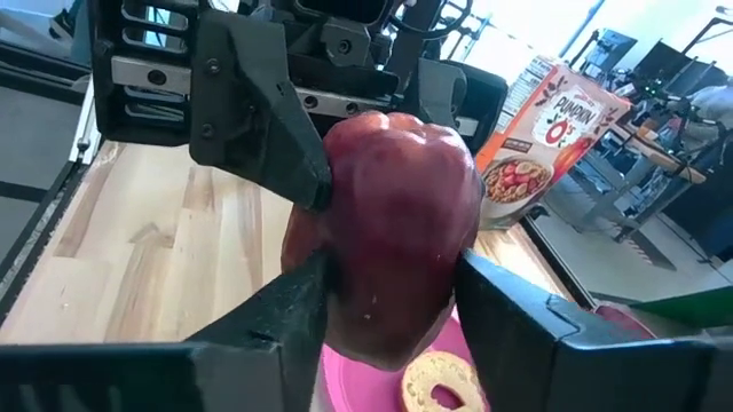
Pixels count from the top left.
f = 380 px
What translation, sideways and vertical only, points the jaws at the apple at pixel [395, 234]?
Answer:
left 0.3 cm, up 1.5 cm
